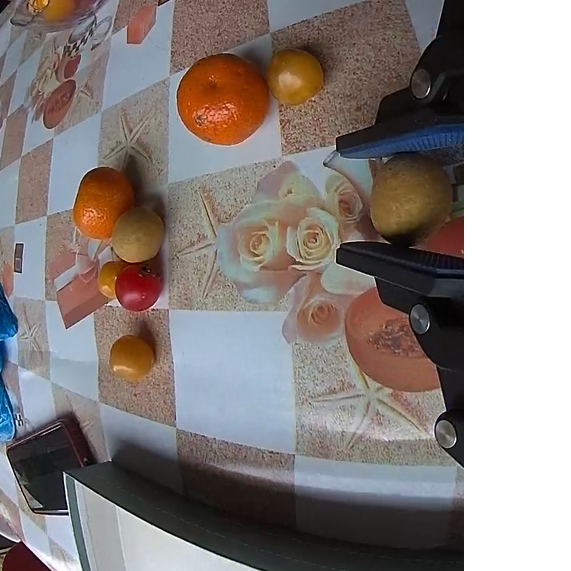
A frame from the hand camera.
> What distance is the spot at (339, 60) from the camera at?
~5.2 in
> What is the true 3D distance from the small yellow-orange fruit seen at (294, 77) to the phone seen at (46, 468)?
~12.8 in
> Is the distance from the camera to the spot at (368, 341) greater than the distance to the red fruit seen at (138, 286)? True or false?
false
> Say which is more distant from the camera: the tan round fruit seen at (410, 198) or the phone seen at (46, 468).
the phone
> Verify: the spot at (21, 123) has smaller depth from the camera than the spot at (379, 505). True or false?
false
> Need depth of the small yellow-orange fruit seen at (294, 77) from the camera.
~5.0 in
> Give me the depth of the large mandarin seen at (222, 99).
~5.3 in
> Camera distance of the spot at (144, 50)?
~8.1 in
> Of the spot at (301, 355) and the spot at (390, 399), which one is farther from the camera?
the spot at (301, 355)
